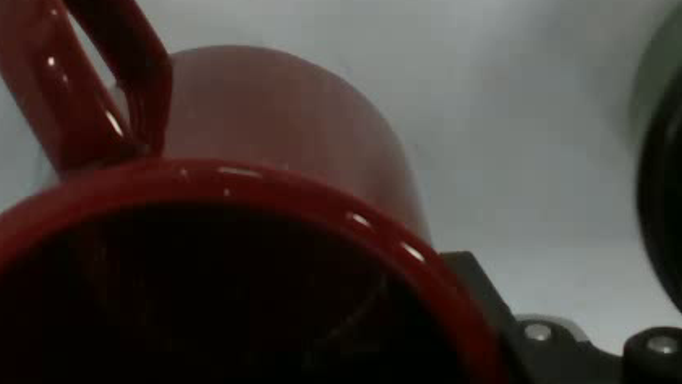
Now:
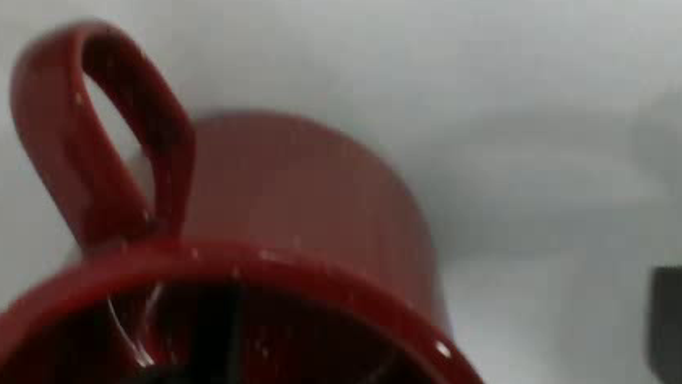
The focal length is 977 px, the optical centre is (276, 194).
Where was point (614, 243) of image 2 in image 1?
[570, 2]
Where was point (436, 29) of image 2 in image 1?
out of view
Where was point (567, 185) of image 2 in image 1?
out of view
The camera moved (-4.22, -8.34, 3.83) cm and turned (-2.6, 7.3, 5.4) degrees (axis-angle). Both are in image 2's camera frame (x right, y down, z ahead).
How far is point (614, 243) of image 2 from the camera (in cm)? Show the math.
In image 1: (570, 2)
Lens distortion: small
Without the rotation = (570, 2) rotated by (2.6, -7.3, -5.4) degrees = (420, -59)
Shift in y = -59 − 243 = -302 px
Pixels from centre = -59 − 194 = -253 px
Depth = (focal length × move down − pixels from centre × move ahead) ÷ shift = (977 × (-8.34) − (-253) × 3.83) ÷ (-302) = (-8148.18 − (-968.99)) ÷ (-302) = -7179.19 ÷ (-302) = 23.8 cm
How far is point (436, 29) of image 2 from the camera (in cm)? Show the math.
In image 1: out of view, so can't triangulate
Depth ≈ 22.2 cm
